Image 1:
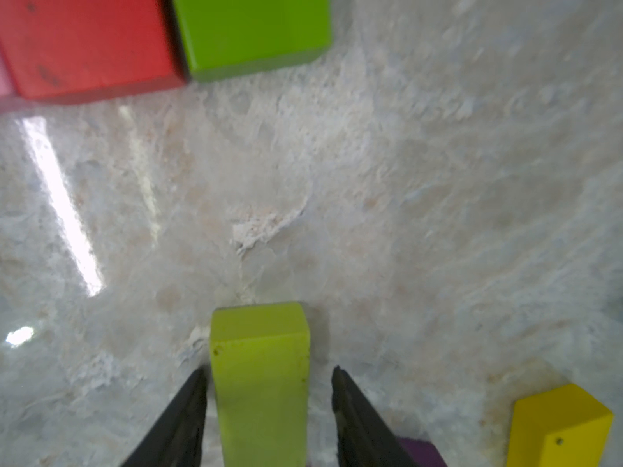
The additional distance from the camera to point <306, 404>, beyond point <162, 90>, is 0.028 m.
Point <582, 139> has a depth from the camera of 0.099 m.
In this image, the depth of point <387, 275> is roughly 0.098 m.
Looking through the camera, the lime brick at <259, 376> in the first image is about 0.079 m away.
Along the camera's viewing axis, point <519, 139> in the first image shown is 0.093 m out.
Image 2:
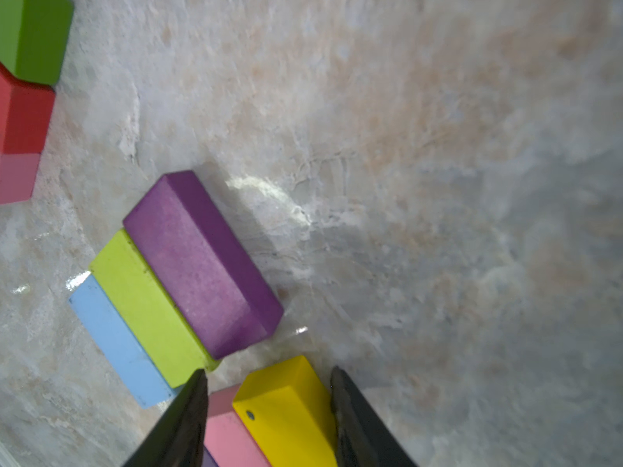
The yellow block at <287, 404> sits 0.089 m from the camera.
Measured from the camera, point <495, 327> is 0.081 m away.
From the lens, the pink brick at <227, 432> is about 0.101 m away.
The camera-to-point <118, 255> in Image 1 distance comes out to 0.071 m.
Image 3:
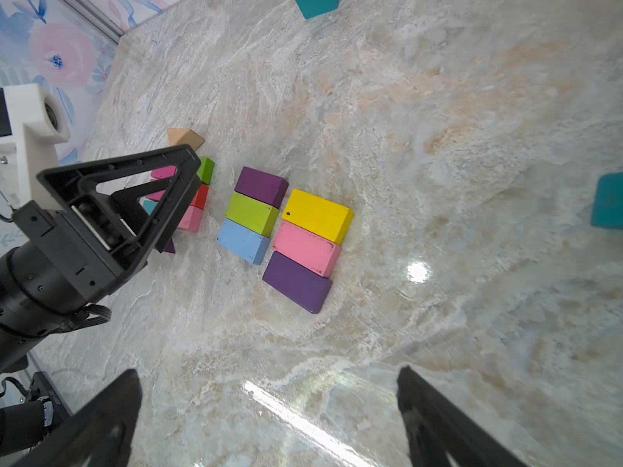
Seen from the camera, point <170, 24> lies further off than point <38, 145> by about 0.323 m.
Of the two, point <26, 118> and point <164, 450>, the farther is point <164, 450>.
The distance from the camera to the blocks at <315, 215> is 0.241 m.
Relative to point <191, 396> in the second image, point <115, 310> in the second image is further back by 0.024 m.
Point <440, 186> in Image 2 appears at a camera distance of 0.074 m.
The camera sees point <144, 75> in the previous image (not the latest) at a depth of 0.082 m.
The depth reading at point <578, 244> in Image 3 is 0.182 m.
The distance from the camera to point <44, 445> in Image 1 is 0.084 m.
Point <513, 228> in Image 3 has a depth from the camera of 0.196 m.
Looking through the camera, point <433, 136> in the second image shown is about 0.071 m away.
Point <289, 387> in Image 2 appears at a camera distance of 0.087 m.
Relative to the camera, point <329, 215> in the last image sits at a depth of 0.235 m.
